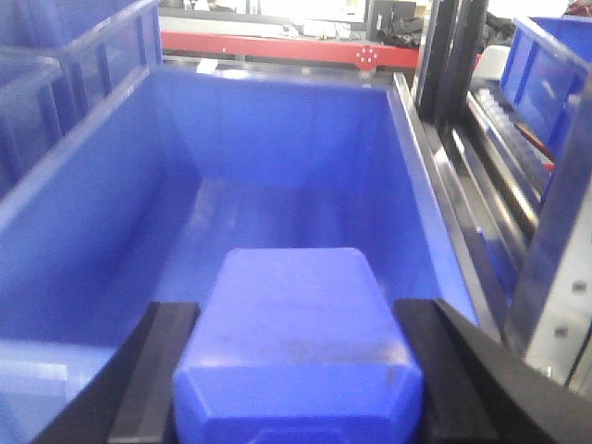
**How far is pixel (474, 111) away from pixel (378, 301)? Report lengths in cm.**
It comes to 92.6 centimetres.

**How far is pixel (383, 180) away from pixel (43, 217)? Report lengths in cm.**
It comes to 37.3 centimetres.

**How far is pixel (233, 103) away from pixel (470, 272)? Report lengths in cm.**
It comes to 38.4 centimetres.

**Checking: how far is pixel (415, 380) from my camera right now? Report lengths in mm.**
I'd say 75 millimetres.

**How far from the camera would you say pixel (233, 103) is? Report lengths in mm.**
It's about 652 millimetres away.

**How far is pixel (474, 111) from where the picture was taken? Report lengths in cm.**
About 92.8 centimetres.

